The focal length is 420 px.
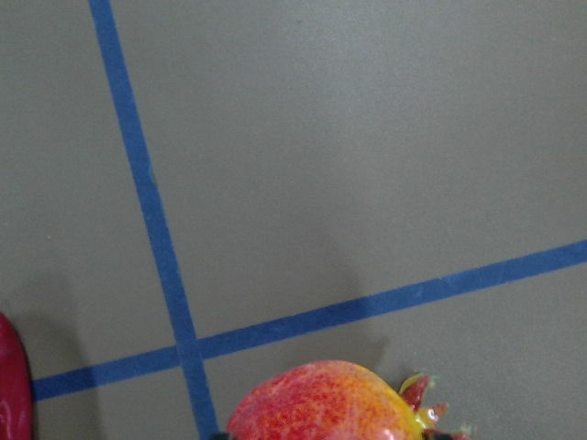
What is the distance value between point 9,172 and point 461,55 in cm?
22.5

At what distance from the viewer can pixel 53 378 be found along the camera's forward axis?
0.199 meters

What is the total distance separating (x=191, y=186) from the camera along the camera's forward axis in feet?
0.663

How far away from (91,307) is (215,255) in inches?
2.52

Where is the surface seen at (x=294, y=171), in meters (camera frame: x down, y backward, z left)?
(-0.022, -0.202, -0.001)

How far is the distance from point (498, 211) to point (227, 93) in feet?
0.461

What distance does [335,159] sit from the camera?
20.2cm

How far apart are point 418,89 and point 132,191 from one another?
0.476 ft

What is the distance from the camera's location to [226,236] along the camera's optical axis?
0.201 metres

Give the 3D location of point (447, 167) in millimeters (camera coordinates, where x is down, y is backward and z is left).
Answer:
(-24, -200, -73)

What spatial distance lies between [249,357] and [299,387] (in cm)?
5.9

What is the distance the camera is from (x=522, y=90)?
201 millimetres

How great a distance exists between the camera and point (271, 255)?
0.656 feet

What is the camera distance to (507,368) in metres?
0.196

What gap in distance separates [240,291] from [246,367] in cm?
3.5

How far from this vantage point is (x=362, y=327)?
0.197 metres

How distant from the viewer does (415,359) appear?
7.73 inches

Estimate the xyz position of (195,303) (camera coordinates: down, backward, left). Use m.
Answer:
(0.040, -0.199, 0.046)
